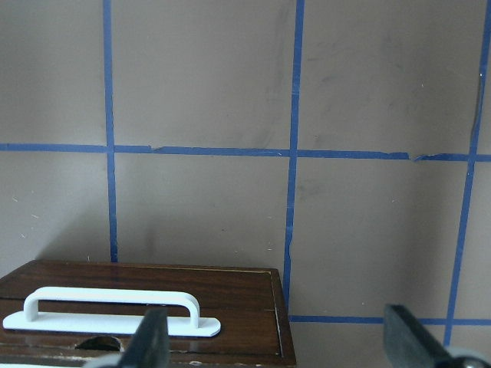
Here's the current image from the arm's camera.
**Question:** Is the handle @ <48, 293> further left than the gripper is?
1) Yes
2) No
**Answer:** 1) Yes

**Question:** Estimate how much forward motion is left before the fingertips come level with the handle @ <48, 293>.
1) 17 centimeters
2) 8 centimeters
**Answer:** 1) 17 centimeters

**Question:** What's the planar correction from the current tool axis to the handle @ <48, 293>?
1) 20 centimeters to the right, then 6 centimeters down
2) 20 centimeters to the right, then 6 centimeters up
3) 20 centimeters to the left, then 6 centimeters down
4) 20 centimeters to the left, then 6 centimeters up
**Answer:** 3) 20 centimeters to the left, then 6 centimeters down

